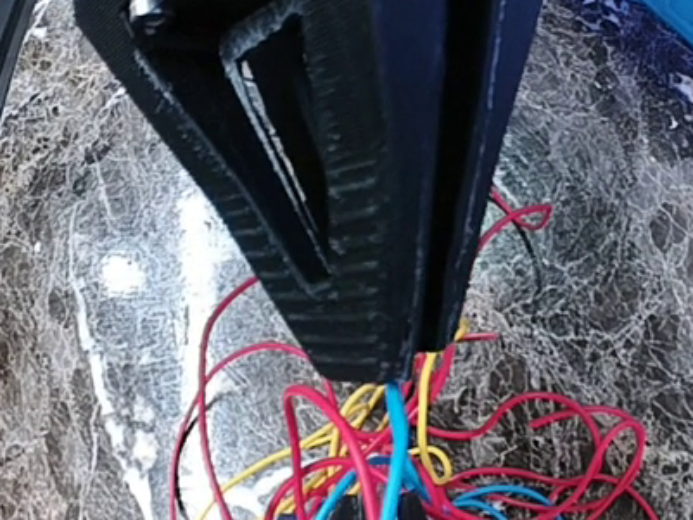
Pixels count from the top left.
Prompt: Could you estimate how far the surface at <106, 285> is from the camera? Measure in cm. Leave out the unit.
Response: 22.3

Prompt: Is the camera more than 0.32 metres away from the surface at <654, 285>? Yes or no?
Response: no

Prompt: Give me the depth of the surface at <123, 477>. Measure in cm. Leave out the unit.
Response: 19.2

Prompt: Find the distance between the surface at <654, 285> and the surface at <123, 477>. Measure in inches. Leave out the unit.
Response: 7.8

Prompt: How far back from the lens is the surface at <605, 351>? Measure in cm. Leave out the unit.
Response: 18.3

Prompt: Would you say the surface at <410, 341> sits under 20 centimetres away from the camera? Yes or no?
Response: yes

